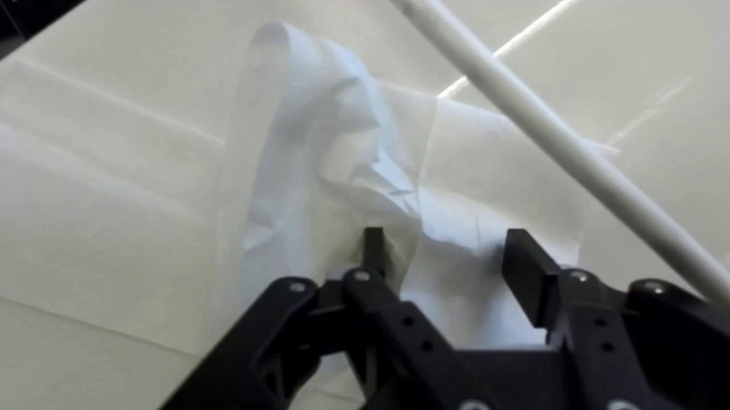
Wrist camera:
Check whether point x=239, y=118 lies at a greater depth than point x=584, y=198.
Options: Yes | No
No

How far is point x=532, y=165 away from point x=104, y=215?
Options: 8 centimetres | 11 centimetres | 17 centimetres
17 centimetres

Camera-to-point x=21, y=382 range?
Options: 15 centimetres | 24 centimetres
15 centimetres

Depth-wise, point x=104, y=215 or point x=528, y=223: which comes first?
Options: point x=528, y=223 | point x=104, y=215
point x=104, y=215

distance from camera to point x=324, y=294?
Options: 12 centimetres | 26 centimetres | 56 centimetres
12 centimetres

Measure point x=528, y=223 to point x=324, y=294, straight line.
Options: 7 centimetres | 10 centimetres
10 centimetres

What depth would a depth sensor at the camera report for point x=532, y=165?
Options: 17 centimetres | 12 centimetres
17 centimetres

